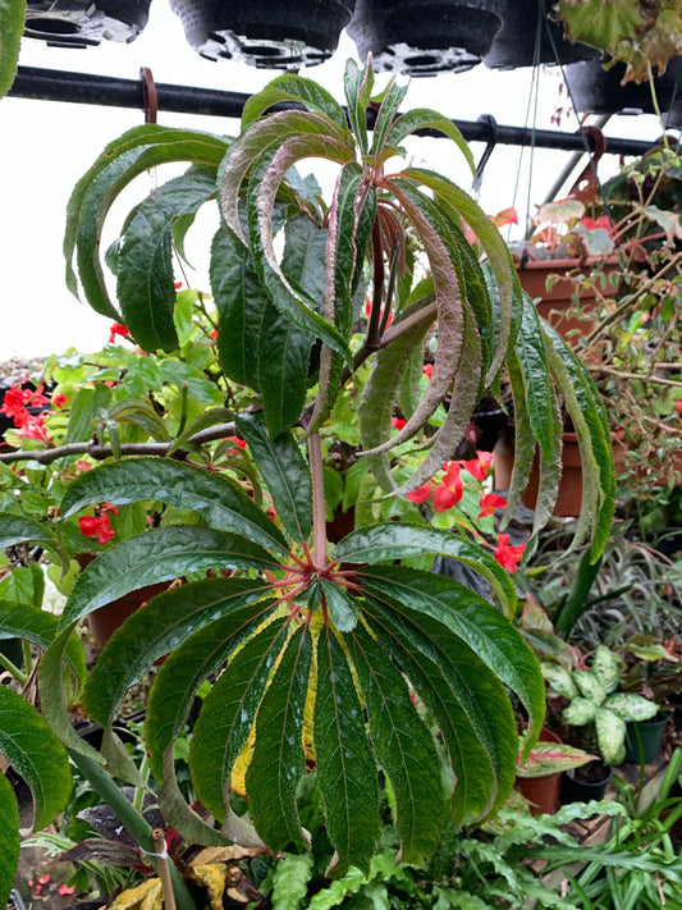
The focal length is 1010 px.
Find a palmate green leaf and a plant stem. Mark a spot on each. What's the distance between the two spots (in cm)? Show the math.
Palmate green leaf: pixel (344, 763), depth ≈ 70.1 cm
Plant stem: pixel (317, 501), depth ≈ 72.1 cm
Offset in the image plane ≈ 18.1 cm
Depth offset = 72.1 - 70.1 = 2.0 cm
Total distance = √(offset in the image plane² + depth offset²) = √(18.1² + 2.0²) = 18.2 cm
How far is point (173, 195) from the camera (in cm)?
69.6
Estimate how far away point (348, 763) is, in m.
0.702
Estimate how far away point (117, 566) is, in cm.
65.2
